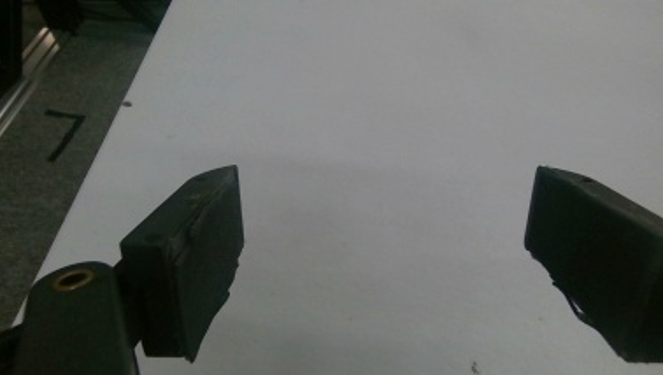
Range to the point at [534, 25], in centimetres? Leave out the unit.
31.0
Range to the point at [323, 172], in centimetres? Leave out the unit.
17.2
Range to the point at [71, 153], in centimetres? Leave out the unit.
79.2
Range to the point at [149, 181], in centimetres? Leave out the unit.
15.5
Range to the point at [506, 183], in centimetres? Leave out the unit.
18.7
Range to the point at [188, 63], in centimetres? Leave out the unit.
20.4
